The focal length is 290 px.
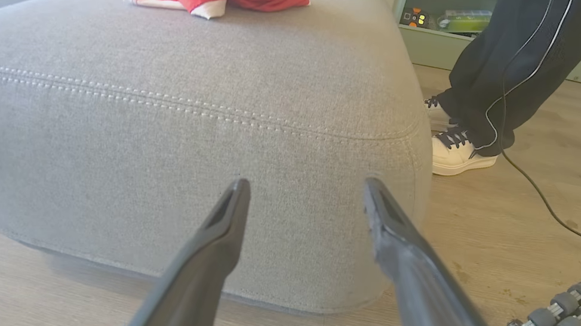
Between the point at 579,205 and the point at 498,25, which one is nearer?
the point at 498,25

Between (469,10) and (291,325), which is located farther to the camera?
(469,10)

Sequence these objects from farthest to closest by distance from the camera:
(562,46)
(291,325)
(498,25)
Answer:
1. (498,25)
2. (562,46)
3. (291,325)

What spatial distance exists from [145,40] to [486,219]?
0.741 meters

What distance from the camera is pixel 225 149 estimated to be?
23.9 cm

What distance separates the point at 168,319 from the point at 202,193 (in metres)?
0.201

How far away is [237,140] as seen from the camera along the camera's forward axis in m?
0.236

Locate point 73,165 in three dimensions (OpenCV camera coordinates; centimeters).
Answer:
(-19.6, 0.2, 27.6)

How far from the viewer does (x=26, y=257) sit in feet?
1.584

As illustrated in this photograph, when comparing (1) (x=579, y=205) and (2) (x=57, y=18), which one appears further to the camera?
(1) (x=579, y=205)

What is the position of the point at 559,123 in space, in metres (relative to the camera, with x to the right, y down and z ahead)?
(1.113, -0.164, 1.090)

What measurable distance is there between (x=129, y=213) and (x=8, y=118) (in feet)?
0.444

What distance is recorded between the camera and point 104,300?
442 mm

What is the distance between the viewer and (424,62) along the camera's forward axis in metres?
1.431

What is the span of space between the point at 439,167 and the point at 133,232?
71.3 cm

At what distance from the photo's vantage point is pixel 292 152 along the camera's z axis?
23.3 centimetres

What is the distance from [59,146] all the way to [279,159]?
20.0cm

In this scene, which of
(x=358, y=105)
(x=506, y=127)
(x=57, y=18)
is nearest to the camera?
(x=358, y=105)

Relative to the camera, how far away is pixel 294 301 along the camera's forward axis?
332mm

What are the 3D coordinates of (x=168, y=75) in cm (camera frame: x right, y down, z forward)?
(-10.3, -7.4, 25.1)

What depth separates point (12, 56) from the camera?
10.66 inches

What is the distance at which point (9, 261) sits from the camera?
0.472m

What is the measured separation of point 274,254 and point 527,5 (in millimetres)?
675
